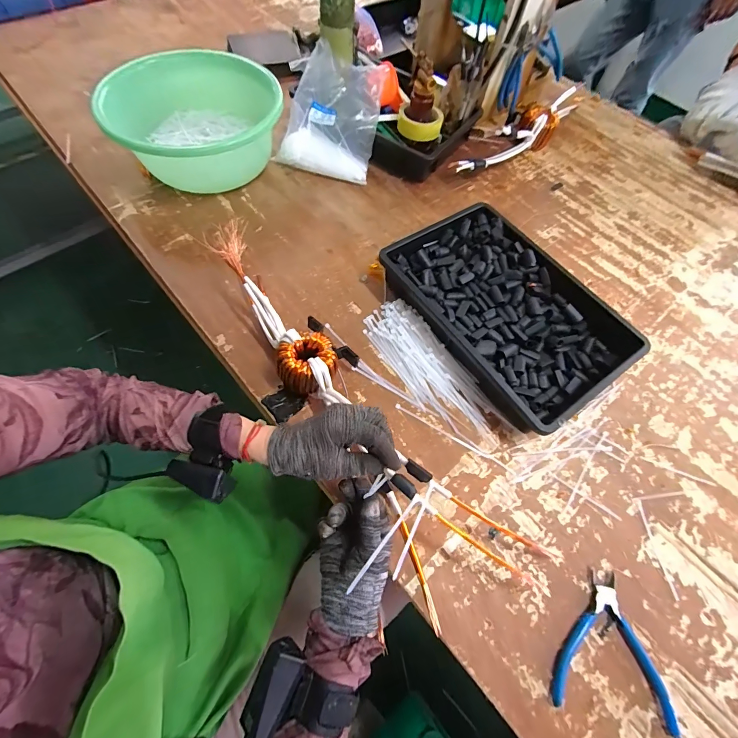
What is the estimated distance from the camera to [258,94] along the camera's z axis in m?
0.700

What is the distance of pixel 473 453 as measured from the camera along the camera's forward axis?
19.10 inches

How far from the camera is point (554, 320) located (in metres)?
0.555

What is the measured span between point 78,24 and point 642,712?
1.703 m

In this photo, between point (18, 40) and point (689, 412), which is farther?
point (18, 40)

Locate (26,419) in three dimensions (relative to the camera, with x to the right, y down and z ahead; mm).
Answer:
(-273, 40, 279)

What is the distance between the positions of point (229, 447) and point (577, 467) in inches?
18.03

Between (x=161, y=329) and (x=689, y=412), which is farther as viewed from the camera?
(x=161, y=329)

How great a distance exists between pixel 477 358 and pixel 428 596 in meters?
0.312

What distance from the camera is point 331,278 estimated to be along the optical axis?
0.616m

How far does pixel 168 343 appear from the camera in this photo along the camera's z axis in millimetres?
1396

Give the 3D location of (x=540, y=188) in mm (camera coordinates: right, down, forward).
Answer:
(382, -403, 771)

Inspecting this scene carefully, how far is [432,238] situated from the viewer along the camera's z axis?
0.611 metres

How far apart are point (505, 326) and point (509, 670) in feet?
1.427

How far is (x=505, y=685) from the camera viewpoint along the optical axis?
14.70 inches

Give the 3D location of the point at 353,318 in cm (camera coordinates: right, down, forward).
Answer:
(-2.6, -8.5, 58.3)

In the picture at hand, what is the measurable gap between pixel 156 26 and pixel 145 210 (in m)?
0.738

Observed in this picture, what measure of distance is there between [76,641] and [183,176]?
82.7cm

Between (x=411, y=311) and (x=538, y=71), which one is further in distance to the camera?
(x=538, y=71)

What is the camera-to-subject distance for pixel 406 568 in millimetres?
417

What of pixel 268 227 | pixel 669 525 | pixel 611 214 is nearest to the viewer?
pixel 669 525

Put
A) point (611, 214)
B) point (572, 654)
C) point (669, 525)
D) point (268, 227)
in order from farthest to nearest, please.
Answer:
point (611, 214) → point (268, 227) → point (669, 525) → point (572, 654)

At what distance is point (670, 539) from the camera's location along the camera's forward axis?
1.471 feet
